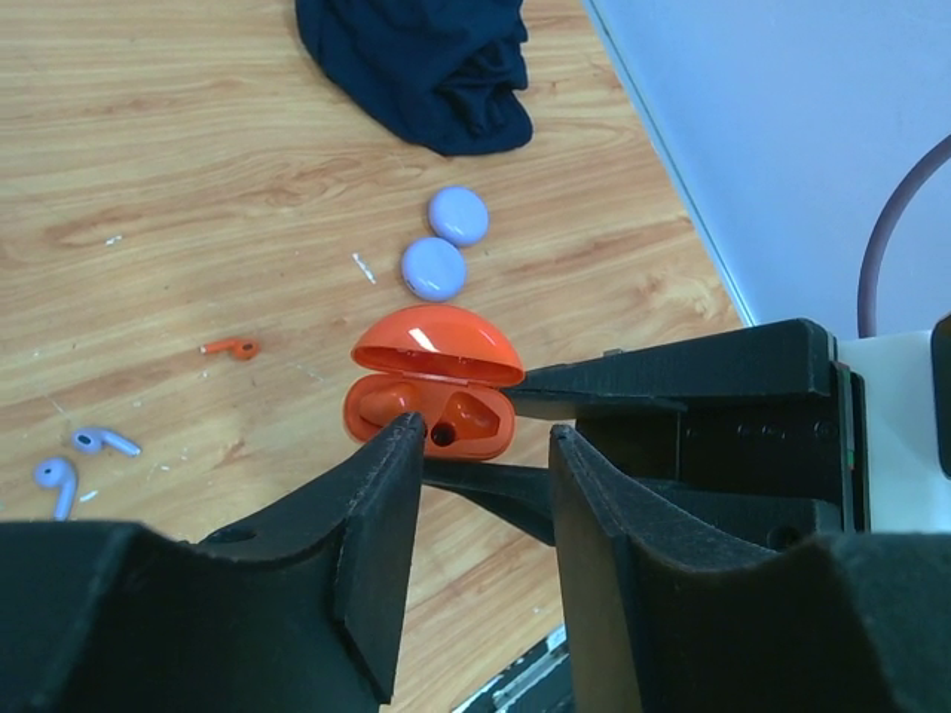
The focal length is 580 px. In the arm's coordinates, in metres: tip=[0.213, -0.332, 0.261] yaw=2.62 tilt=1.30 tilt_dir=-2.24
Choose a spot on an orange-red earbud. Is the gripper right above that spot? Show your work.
Orange-red earbud: at (394, 400)
Spot straight below the gripper: (461, 443)
Error right in the picture ≈ -0.019 m
Error up in the picture ≈ 0.010 m
Picture right, in the arm's axes = (cos(yaw), sin(yaw)) = (cos(2.62), sin(2.62)) = (-0.867, 0.498)
Picture up, in the arm's axes = (-sin(yaw), cos(yaw)) = (-0.498, -0.867)
Move = error right * picture right + error up * picture up = -0.019 * (-0.867, 0.498) + 0.010 * (-0.498, -0.867) = (0.011, -0.018) m
Goal = tip + move = (0.213, -0.332) + (0.011, -0.018) = (0.224, -0.350) m
Distance to move = sqrt(0.011^2 + (-0.018)^2) = 0.021 m
Lined up (within 0.02 m)? 0.021 >= 0.02, so no
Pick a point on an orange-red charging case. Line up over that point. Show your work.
Orange-red charging case: at (440, 360)
Spot straight below the gripper: (461, 443)
Error right in the picture ≈ -0.011 m
Error up in the picture ≈ 0.020 m
Picture right, in the arm's axes = (cos(yaw), sin(yaw)) = (cos(2.62), sin(2.62)) = (-0.867, 0.498)
Picture up, in the arm's axes = (-sin(yaw), cos(yaw)) = (-0.498, -0.867)
Move = error right * picture right + error up * picture up = -0.011 * (-0.867, 0.498) + 0.020 * (-0.498, -0.867) = (0.000, -0.023) m
Goal = tip + move = (0.213, -0.332) + (0.000, -0.023) = (0.213, -0.355) m
Distance to move = sqrt(0.000^2 + (-0.023)^2) = 0.023 m
Lined up before the move (within 0.02 m)? 0.023 >= 0.02, so no
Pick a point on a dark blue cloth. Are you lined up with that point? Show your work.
Dark blue cloth: at (434, 67)
Spot straight below the gripper: (461, 443)
Error right in the picture ≈ 0.038 m (measured parallel to the ground, though from here the point appears left of the landing spot)
Error up in the picture ≈ 0.319 m
Picture right, in the arm's axes = (cos(yaw), sin(yaw)) = (cos(2.62), sin(2.62)) = (-0.867, 0.498)
Picture up, in the arm's axes = (-sin(yaw), cos(yaw)) = (-0.498, -0.867)
Move = error right * picture right + error up * picture up = 0.038 * (-0.867, 0.498) + 0.319 * (-0.498, -0.867) = (-0.192, -0.258) m
Goal = tip + move = (0.213, -0.332) + (-0.192, -0.258) = (0.021, -0.590) m
Distance to move = sqrt((-0.192)^2 + (-0.258)^2) = 0.322 m
Lined up (within 0.02 m)? 0.322 >= 0.02, so no
